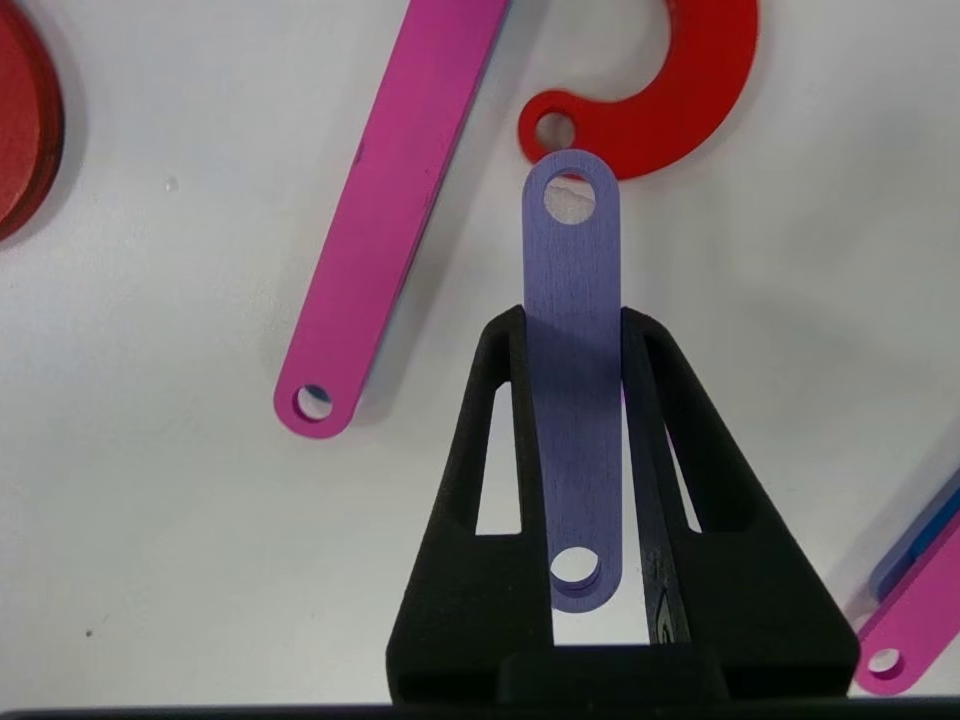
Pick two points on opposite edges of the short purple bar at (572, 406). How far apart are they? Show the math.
True size ≈ 8.9 cm
Endpoints: (570, 149), (575, 613)
Size in the image = √((575 - 570)² + (613 - 149)²) = 464 px
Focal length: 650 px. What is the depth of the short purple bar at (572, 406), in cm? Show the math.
Depth = focal length × true size / size in the image = 650 × 8.9 / 464 = 12.5 cm
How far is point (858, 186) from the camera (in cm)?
15.7
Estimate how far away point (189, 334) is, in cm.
16.5
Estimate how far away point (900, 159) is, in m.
0.16
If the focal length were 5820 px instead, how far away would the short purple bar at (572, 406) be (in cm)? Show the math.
Depth = focal length × true size / size in the image = 5820 × 8.9 / 464 = 111.6 cm
